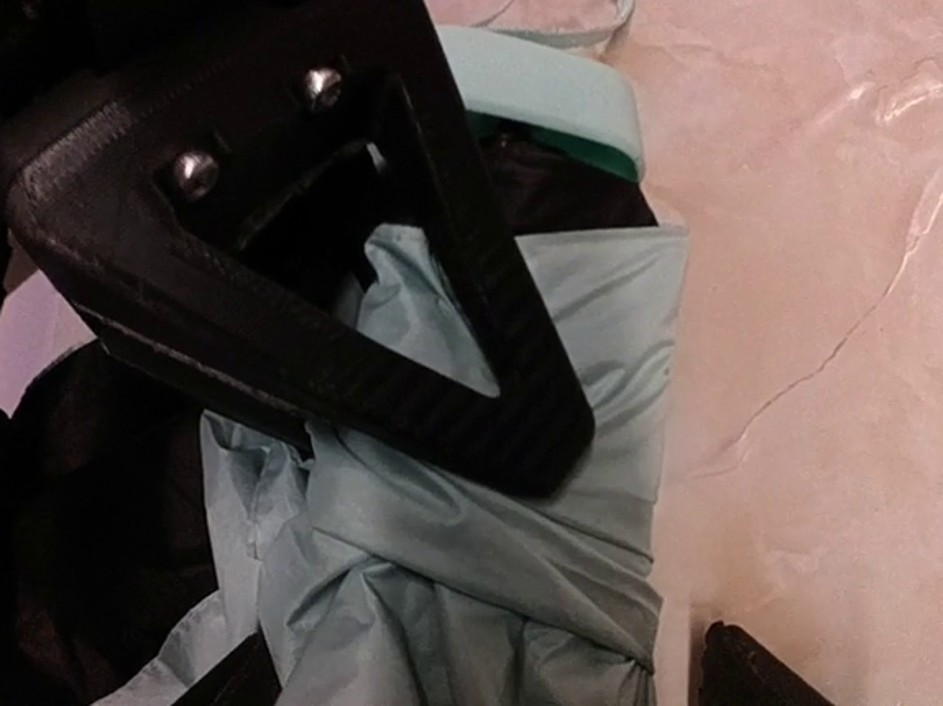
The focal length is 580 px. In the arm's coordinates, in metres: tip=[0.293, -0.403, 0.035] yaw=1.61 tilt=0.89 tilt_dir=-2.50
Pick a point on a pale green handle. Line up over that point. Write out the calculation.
Pale green handle: pixel (551, 91)
Where the gripper would land: (493, 665)
Gap right in the image: about 0.023 m
Gap up in the image: about 0.101 m
Image right, in the arm's axes = (cos(yaw), sin(yaw)) = (cos(1.61), sin(1.61)) = (-0.039, 0.999)
Image up, in the arm's axes = (-sin(yaw), cos(yaw)) = (-0.999, -0.039)
Move = gap right * image right + gap up * image up = 0.023 * (-0.039, 0.999) + 0.101 * (-0.999, -0.039) = (-0.102, 0.019) m
New position = tip + move = (0.293, -0.403) + (-0.102, 0.019) = (0.191, -0.384) m
Length of the move = sqrt((-0.102)^2 + 0.019^2) = 0.104 m
Lined up before moving (within 0.02 m)? 0.104 >= 0.02, so no
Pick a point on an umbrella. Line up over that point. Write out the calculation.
Umbrella: pixel (501, 608)
Where the gripper would land: (493, 665)
Gap right in the image: about 0.010 m
Gap up in the image: about 0.013 m
Image right, in the arm's axes = (cos(yaw), sin(yaw)) = (cos(1.61), sin(1.61)) = (-0.039, 0.999)
Image up, in the arm's axes = (-sin(yaw), cos(yaw)) = (-0.999, -0.039)
Move = gap right * image right + gap up * image up = 0.010 * (-0.039, 0.999) + 0.013 * (-0.999, -0.039) = (-0.013, 0.009) m
New position = tip + move = (0.293, -0.403) + (-0.013, 0.009) = (0.280, -0.394) m
Length of the move = sqrt((-0.013)^2 + 0.009^2) = 0.016 m
Lined up before moving (within 0.02 m)? 0.016 < 0.02, so yes
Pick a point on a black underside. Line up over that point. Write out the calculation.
Black underside: pixel (91, 526)
Where the gripper would land: (493, 665)
Gap right in the image: about -0.101 m
Gap up in the image: about 0.021 m
Image right, in the arm's axes = (cos(yaw), sin(yaw)) = (cos(1.61), sin(1.61)) = (-0.039, 0.999)
Image up, in the arm's axes = (-sin(yaw), cos(yaw)) = (-0.999, -0.039)
Move = gap right * image right + gap up * image up = -0.101 * (-0.039, 0.999) + 0.021 * (-0.999, -0.039) = (-0.017, -0.102) m
New position = tip + move = (0.293, -0.403) + (-0.017, -0.102) = (0.276, -0.505) m
Length of the move = sqrt((-0.017)^2 + (-0.102)^2) = 0.103 m
Lined up before moving (within 0.02 m)? 0.103 >= 0.02, so no
